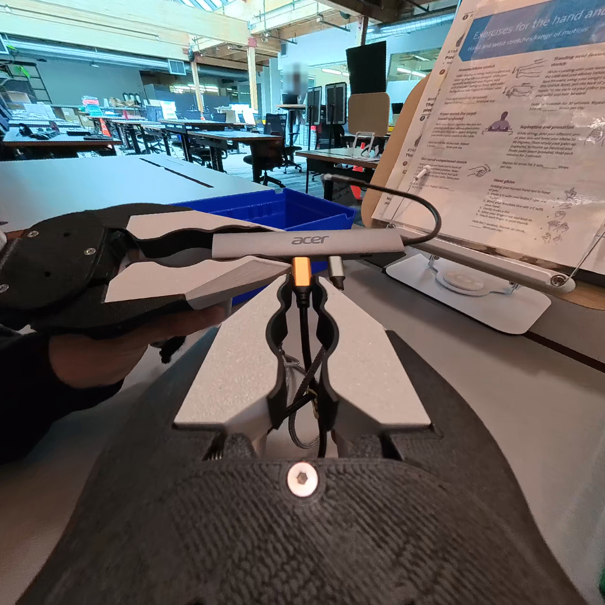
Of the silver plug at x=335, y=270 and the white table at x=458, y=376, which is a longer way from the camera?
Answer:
the white table
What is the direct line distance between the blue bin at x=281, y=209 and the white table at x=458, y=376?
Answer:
I get 47.1 cm.
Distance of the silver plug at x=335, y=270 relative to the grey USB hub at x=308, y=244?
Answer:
Estimated: 2.4 cm.
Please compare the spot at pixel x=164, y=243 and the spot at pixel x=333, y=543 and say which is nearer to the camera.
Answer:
I'd say the spot at pixel x=333, y=543.
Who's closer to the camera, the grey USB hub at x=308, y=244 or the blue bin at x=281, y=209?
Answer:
The closer one is the grey USB hub.
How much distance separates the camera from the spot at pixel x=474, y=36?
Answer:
32.6 cm or so.
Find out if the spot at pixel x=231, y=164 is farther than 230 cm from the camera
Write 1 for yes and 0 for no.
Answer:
1
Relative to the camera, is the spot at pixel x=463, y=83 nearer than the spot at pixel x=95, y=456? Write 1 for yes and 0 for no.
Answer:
0
